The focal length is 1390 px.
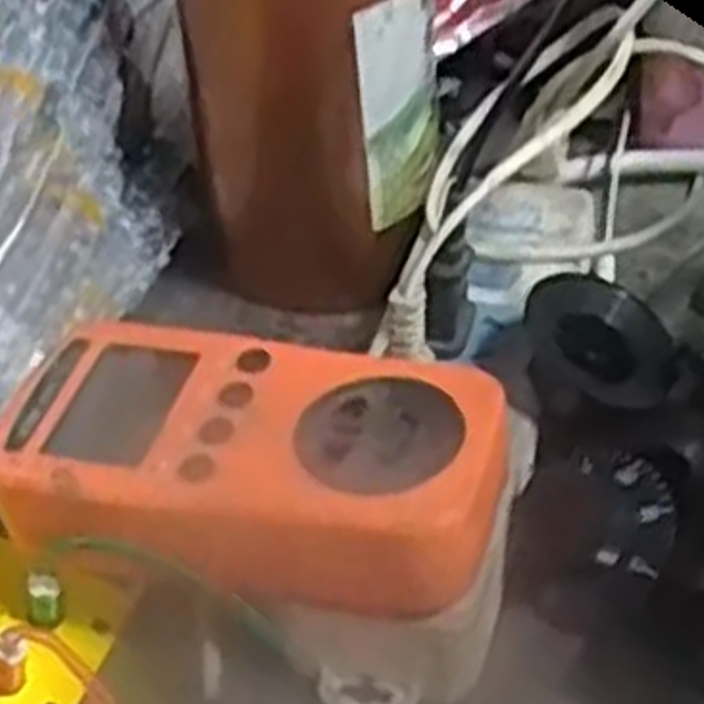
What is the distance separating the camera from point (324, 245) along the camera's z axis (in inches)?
19.08

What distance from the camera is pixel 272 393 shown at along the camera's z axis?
0.364m

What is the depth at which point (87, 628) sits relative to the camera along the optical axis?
39.2 centimetres

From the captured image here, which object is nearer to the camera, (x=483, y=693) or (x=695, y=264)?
(x=483, y=693)

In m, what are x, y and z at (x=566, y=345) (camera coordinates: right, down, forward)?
(0.063, -0.002, 0.405)

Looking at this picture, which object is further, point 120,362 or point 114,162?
point 114,162

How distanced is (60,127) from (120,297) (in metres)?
0.066

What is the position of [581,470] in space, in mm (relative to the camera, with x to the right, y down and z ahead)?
(65, 34, 391)

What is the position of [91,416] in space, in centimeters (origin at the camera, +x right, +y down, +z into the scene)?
(-6.8, 1.7, 36.5)

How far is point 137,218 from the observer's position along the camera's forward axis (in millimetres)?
499

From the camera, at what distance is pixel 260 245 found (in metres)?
0.497

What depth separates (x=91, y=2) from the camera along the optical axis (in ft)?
1.517

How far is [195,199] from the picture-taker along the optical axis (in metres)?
0.517

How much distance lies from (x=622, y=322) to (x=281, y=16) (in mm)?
145

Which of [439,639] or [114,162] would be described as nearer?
[439,639]

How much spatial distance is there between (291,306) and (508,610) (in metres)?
0.161

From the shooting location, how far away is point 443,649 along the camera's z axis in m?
0.352

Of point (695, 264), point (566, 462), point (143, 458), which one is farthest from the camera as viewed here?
point (695, 264)

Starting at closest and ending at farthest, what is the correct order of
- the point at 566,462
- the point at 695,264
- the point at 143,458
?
1. the point at 143,458
2. the point at 566,462
3. the point at 695,264

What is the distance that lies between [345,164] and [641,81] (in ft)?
0.448

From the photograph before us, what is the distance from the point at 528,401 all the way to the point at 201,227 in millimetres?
158

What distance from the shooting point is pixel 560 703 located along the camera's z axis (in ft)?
1.172

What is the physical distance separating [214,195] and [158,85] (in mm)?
65
